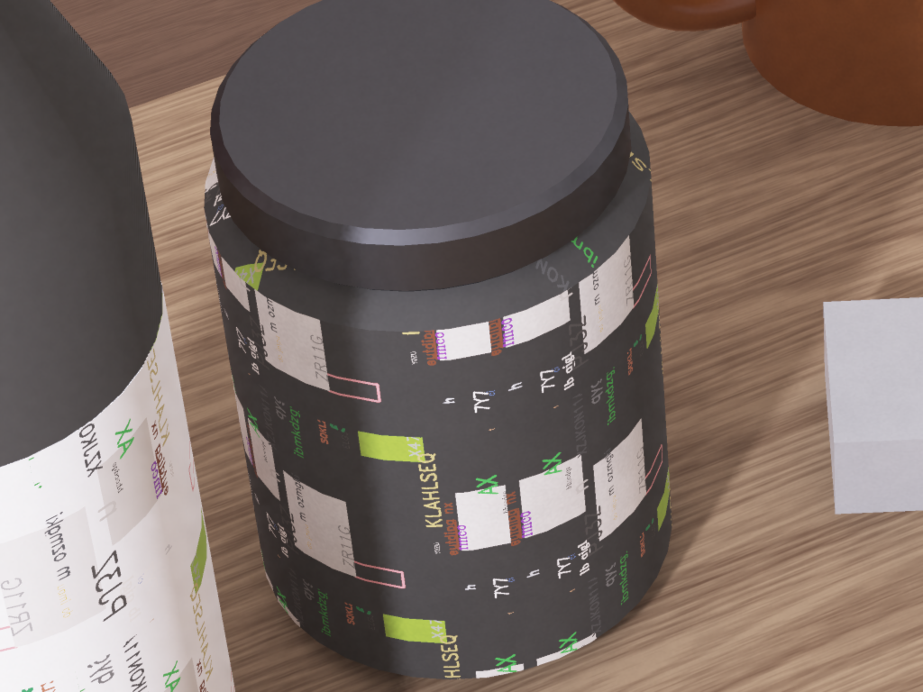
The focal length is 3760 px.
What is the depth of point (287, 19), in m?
0.726
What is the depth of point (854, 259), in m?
0.842
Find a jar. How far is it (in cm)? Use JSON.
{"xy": [443, 329], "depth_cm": 68.7}
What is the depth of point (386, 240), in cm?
67.8
